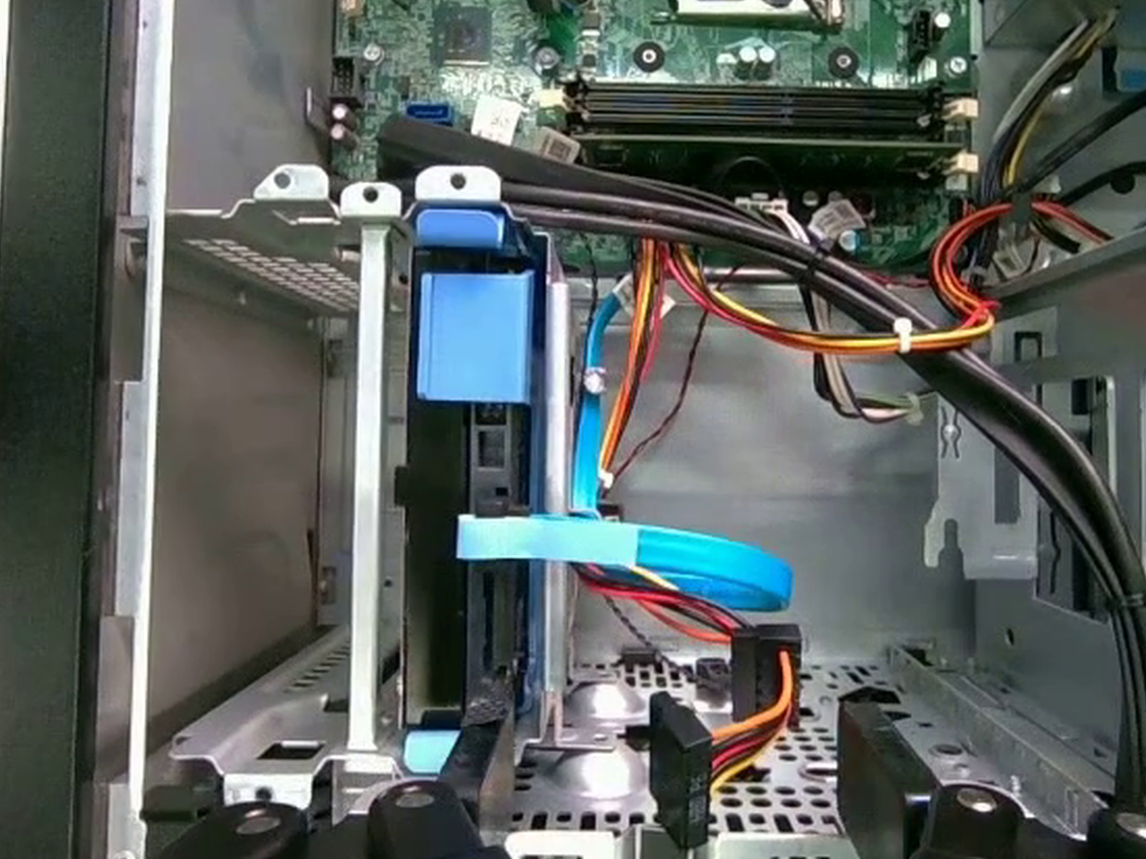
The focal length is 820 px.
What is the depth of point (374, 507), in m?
0.169
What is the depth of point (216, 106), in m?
0.228
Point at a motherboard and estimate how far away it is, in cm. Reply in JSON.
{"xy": [765, 48], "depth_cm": 30.9}
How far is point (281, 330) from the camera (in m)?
0.278
